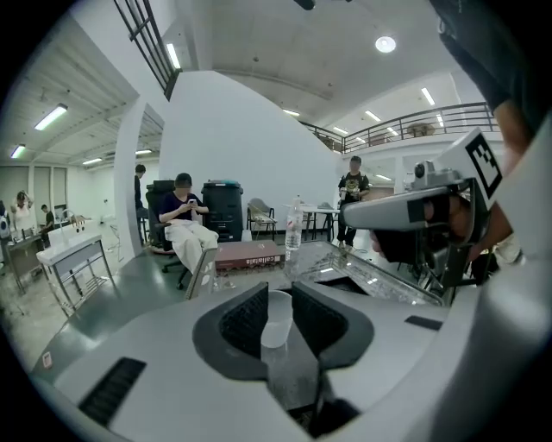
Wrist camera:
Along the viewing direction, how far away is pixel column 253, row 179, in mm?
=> ~2493 mm.
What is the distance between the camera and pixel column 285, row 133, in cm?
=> ~253.4 cm.
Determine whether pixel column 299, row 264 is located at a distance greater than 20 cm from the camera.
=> Yes.
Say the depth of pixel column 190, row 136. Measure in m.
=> ~1.913 m.
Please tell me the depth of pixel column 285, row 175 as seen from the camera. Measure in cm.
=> ~272.7 cm.
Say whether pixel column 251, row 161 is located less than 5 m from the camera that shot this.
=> Yes.
